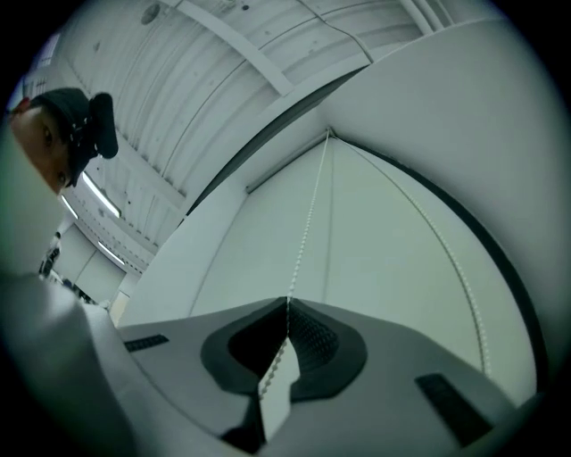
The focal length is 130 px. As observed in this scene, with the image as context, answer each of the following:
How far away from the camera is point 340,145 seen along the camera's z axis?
2.001 feet

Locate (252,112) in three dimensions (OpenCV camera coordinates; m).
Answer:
(-0.339, -1.104, 1.011)

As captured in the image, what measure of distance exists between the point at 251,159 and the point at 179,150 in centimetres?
111.0

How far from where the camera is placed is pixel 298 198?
0.52m

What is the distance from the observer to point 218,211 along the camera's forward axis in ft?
2.54

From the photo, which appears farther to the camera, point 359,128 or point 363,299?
point 359,128

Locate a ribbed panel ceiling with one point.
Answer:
[178, 80]

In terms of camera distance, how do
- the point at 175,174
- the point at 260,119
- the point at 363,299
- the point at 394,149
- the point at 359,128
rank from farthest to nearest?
the point at 175,174, the point at 260,119, the point at 359,128, the point at 394,149, the point at 363,299

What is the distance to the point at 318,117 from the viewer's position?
75.3cm

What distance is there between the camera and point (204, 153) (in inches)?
50.12

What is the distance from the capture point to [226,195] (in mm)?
889

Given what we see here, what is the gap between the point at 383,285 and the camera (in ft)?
0.58

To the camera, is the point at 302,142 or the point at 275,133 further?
the point at 275,133

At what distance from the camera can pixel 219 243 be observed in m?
0.70

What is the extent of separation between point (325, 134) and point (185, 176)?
1.74 metres

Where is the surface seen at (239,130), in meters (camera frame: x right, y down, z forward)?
(-0.480, -0.985, 1.116)

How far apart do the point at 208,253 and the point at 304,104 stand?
4.536ft

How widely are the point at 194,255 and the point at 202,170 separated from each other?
53.50 inches
